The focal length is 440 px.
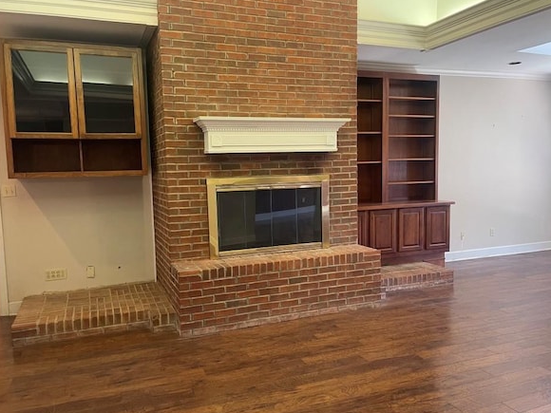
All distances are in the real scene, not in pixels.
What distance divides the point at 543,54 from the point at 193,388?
17.0 ft

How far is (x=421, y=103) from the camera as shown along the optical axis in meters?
5.68

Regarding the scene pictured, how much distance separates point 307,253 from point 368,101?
2203mm

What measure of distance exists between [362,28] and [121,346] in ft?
11.9

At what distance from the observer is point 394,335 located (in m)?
3.37

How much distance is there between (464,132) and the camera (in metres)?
5.88

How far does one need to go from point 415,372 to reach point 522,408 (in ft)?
1.97

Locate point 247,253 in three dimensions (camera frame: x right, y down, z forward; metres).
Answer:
(-0.25, 0.41, 3.88)

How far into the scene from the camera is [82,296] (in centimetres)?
395

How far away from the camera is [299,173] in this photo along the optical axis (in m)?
4.03

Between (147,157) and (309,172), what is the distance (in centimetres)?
148

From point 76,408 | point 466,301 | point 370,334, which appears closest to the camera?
point 76,408

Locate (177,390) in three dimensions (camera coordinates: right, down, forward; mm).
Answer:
(-587, 1100, 2604)

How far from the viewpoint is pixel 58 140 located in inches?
153

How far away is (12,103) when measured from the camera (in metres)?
3.46

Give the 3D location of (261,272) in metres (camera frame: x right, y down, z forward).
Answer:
(-0.12, 0.56, 3.67)

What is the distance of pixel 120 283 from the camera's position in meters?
4.31

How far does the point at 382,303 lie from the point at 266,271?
1239 millimetres

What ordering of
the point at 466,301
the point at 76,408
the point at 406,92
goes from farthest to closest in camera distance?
the point at 406,92
the point at 466,301
the point at 76,408

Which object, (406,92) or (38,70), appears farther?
(406,92)

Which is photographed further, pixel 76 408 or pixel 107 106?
pixel 107 106

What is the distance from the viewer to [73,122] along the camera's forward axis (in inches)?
142
